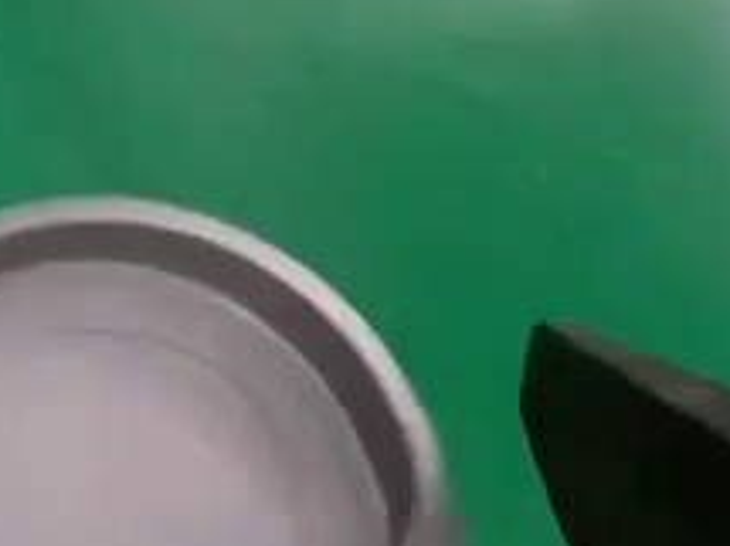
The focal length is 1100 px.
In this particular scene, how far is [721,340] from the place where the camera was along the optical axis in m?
0.23

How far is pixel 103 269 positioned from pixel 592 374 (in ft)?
0.17

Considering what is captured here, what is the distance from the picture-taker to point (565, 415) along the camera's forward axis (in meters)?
0.11

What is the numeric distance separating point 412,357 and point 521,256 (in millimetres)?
37

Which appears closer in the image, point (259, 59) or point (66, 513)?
point (66, 513)

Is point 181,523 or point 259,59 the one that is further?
point 259,59

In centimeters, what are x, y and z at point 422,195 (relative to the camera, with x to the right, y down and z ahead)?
(1.0, -1.6, 22.7)

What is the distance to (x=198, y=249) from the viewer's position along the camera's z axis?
0.12 metres

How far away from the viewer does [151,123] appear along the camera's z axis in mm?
212

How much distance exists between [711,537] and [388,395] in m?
0.04

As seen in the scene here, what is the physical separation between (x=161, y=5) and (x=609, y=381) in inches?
6.25

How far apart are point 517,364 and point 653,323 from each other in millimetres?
32

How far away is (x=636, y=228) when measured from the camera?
0.796ft

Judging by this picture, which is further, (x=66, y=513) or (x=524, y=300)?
(x=524, y=300)

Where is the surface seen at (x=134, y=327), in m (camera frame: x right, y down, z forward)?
(-0.025, 0.006, 0.121)

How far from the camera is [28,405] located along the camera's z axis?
0.11 m

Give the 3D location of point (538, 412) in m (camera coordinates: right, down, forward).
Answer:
(0.016, 0.013, 0.115)

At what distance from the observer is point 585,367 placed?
0.11 meters

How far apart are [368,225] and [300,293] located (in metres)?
0.09

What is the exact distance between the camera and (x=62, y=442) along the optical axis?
0.11 metres

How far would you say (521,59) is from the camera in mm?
263
